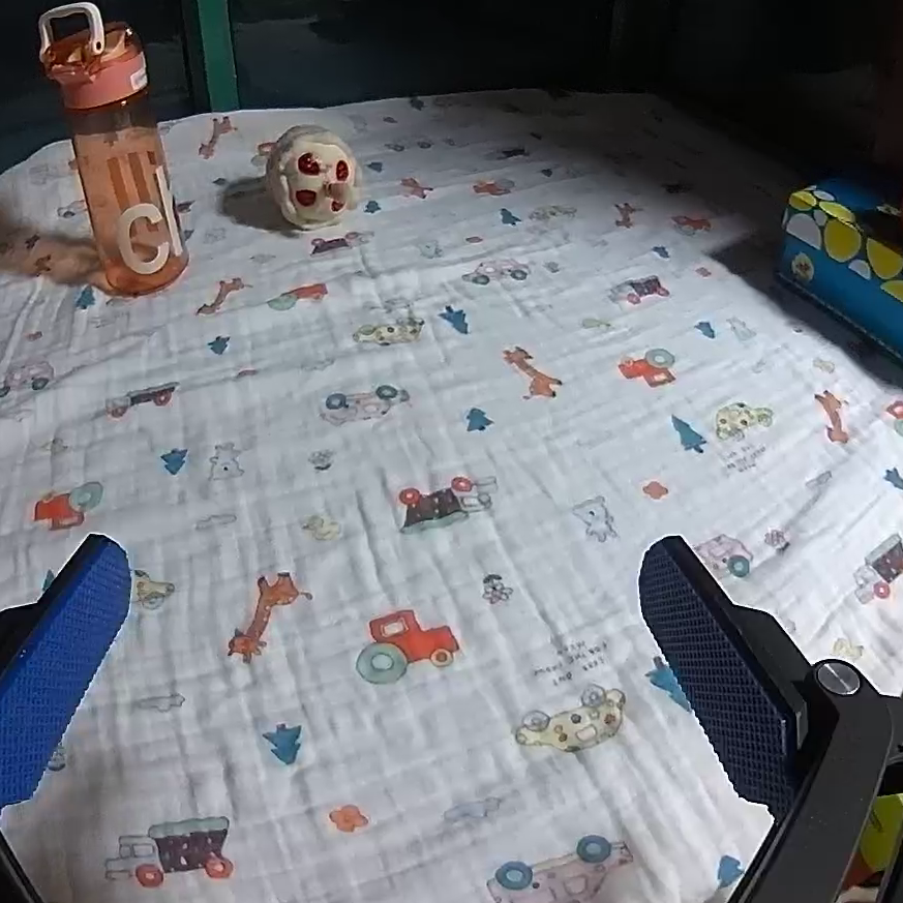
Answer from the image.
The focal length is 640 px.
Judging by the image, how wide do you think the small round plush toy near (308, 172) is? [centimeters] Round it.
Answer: Somewhere near 8 cm.
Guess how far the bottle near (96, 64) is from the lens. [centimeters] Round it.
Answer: 37 cm from the camera.
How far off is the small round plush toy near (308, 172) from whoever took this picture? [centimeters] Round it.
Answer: Looks like 51 cm.
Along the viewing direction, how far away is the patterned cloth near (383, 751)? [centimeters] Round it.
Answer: Roughly 23 cm from the viewpoint.
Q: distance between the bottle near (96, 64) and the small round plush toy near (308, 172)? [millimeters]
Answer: I get 202 mm.
